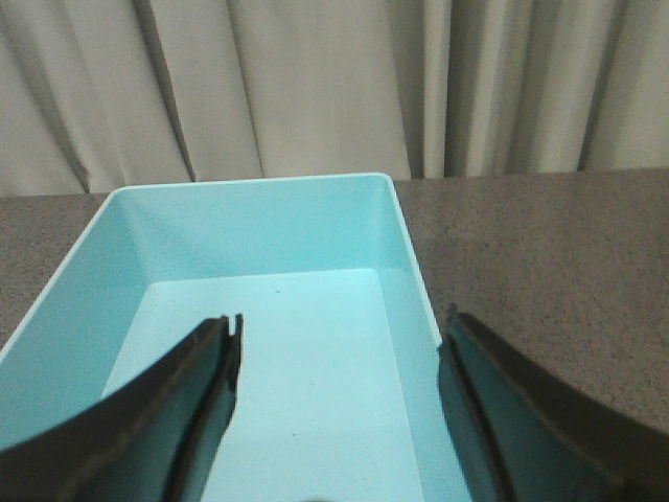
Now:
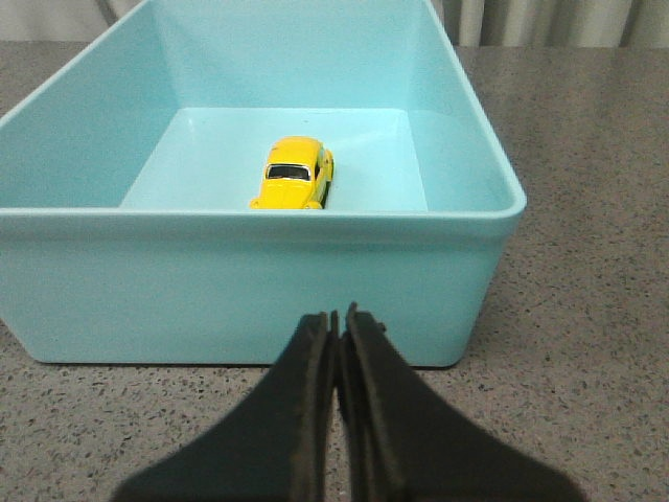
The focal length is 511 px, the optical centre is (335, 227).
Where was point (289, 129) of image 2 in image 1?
[260, 303]
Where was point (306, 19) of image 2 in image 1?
[272, 199]
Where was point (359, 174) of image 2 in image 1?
[332, 361]
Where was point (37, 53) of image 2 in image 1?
[6, 215]
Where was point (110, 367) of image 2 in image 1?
out of view
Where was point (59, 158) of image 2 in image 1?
[18, 421]
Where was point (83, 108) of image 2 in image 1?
[44, 350]
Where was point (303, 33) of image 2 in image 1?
[270, 211]
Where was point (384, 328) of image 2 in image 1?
out of view
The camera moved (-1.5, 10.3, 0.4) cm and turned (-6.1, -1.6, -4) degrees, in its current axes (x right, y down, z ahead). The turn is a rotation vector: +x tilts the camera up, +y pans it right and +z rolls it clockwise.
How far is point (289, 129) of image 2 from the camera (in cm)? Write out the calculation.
In image 1: (260, 303)
Lens distortion: small
Corrected for the turn = (260, 303) rotated by (6.1, 1.6, 4) degrees = (272, 243)
Shift in y = 243 - 129 = 114 px
Pixels from centre = 243 - 227 = 16 px
Depth = (focal length * move down - pixels from centre * move ahead) / shift = (511 * 10.3 - 16 * 0.4) / 114 = (5263.3 - 6.4) / 114 = 5256.9 / 114 = 46.1 cm
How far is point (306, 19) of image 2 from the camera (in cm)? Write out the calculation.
In image 1: (272, 199)
Lens distortion: small
Corrected for the turn = (272, 199) rotated by (6.1, 1.6, 4) degrees = (290, 140)
Shift in y = 140 - 19 = 121 px
Pixels from centre = 140 - 227 = -87 px
Depth = (focal length * move down - pixels from centre * move ahead) / shift = (511 * 10.3 - (-87) * 0.4) / 121 = (5263.3 - (-34.8)) / 121 = 5298.1 / 121 = 43.8 cm
